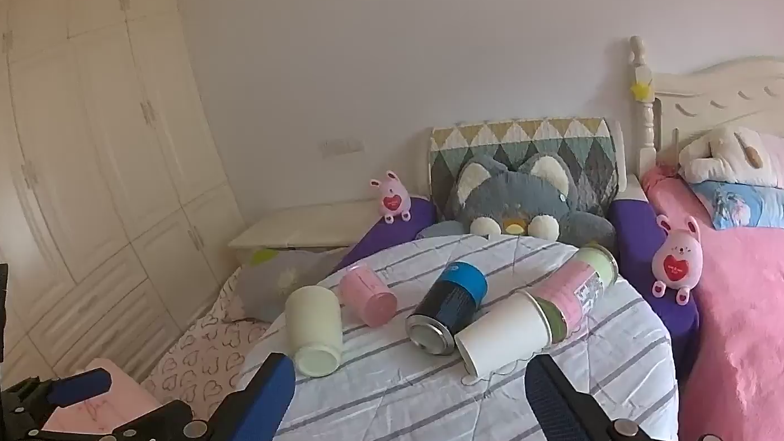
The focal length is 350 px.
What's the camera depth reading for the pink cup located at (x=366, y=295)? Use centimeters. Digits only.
44.9
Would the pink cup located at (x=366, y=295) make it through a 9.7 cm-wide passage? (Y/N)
Y
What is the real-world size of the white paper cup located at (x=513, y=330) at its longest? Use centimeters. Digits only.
9.5
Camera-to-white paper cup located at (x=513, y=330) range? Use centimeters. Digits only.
33.6
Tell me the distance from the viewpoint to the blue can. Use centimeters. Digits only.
39.3
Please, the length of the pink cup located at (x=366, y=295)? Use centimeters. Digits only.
8.8
